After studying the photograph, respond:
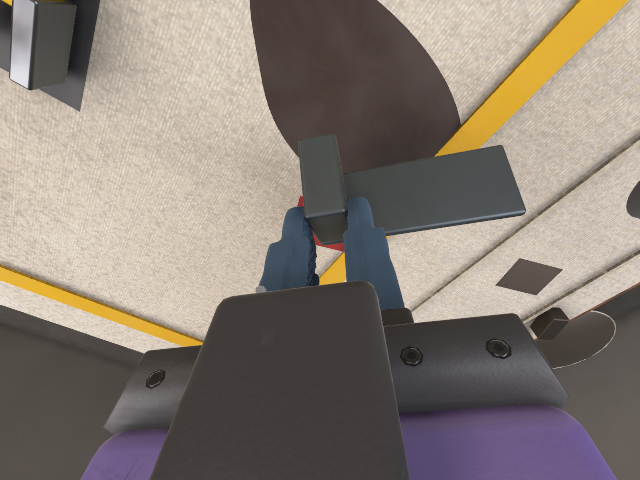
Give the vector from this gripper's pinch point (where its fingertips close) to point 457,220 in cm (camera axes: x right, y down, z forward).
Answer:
(7.1, -0.3, 0.9)

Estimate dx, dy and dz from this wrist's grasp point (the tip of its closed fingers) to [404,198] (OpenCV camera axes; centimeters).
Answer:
(4.4, -1.6, 1.8)

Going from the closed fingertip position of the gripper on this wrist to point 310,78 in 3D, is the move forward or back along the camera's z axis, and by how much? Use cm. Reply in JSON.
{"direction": "forward", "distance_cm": 3.6}

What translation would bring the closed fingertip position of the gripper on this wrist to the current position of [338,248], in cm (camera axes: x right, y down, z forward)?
(1.2, 1.6, 12.5)

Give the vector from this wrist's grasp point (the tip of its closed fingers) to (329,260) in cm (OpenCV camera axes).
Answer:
(0.4, 2.8, 13.4)

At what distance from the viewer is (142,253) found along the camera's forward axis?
292 mm

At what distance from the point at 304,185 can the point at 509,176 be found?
0.12 meters

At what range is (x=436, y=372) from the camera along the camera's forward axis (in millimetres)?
61

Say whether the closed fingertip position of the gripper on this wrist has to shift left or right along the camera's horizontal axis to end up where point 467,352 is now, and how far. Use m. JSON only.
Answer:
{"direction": "right", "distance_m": 0.026}

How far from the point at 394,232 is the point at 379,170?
0.135 feet

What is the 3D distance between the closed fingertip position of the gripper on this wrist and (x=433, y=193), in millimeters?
65

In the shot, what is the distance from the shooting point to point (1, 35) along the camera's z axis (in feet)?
0.62

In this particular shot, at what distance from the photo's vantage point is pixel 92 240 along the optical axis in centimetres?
28.4

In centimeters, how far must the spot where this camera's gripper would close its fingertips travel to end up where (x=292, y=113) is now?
9.9

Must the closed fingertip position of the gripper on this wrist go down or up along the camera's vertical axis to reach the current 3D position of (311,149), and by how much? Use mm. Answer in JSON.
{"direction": "up", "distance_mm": 37}

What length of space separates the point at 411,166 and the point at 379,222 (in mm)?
41

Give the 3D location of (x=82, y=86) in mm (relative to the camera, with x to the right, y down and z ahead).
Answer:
(-163, -105, 205)

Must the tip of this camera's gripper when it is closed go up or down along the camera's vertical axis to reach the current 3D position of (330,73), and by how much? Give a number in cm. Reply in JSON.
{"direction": "up", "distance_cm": 9.8}

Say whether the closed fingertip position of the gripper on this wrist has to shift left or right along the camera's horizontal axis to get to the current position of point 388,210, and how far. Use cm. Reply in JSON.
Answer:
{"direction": "right", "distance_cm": 3.5}

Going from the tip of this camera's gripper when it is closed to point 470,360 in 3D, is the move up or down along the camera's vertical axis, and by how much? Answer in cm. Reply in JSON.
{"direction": "down", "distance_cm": 3.3}
